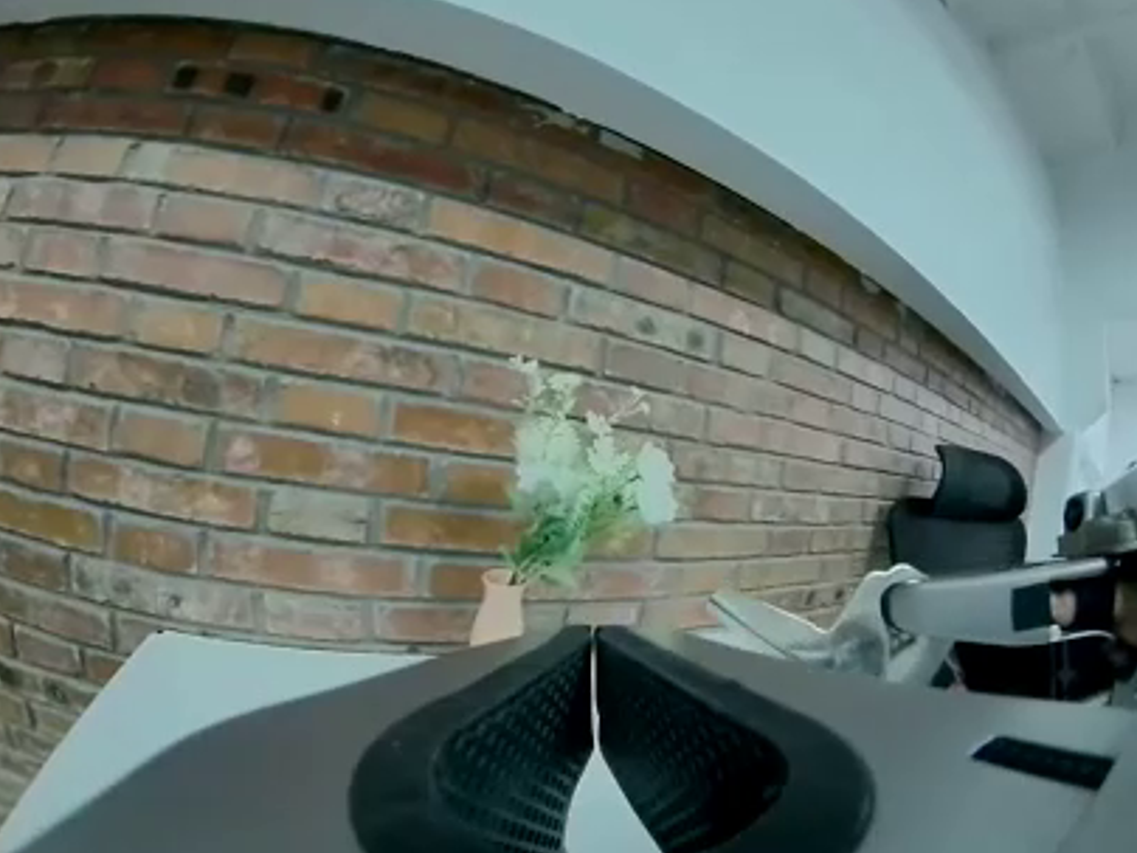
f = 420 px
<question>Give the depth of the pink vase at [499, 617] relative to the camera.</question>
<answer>From the viewpoint of this photo, the pink vase at [499, 617] is 40.3 centimeters away.</answer>
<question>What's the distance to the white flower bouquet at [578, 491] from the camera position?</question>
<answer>The distance between the lens and the white flower bouquet at [578, 491] is 37.1 centimeters.</answer>
